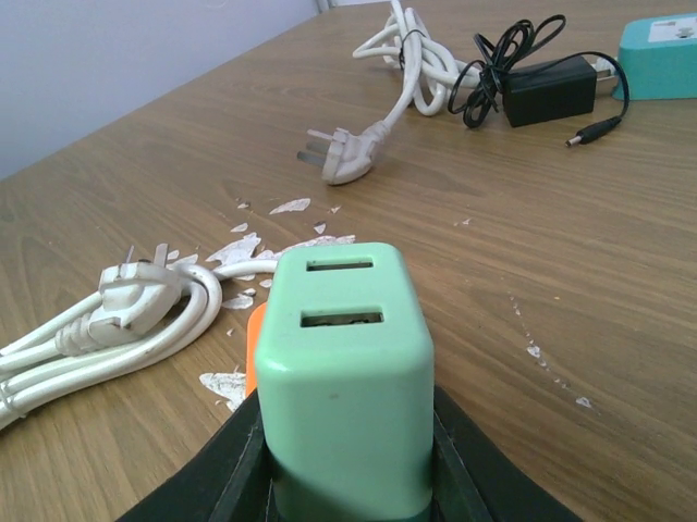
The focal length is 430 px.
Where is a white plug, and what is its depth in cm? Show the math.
Location: (344, 160)
Opposite edges: (301, 160), (377, 150)
Size in pixels = √((377 - 301)² + (160 - 150)²) = 77 px
Real size ≈ 4.8 cm
Depth = focal length · real size / size in pixels = 430 · 4.8 / 77 = 26.8 cm
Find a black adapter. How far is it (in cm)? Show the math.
Location: (560, 91)
Opposite edges: (544, 62), (555, 118)
Size in pixels = √((555 - 544)² + (118 - 62)²) = 57 px
Real size ≈ 3.6 cm
Depth = focal length · real size / size in pixels = 430 · 3.6 / 57 = 27.2 cm
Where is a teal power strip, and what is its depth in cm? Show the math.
Location: (344, 353)
Opposite edges: (257, 384), (433, 381)
Size in pixels = √((433 - 257)² + (384 - 381)²) = 176 px
Real size ≈ 2.6 cm
Depth = focal length · real size / size in pixels = 430 · 2.6 / 176 = 6.4 cm
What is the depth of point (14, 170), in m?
0.535
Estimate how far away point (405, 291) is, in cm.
7.2
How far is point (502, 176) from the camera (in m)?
0.238
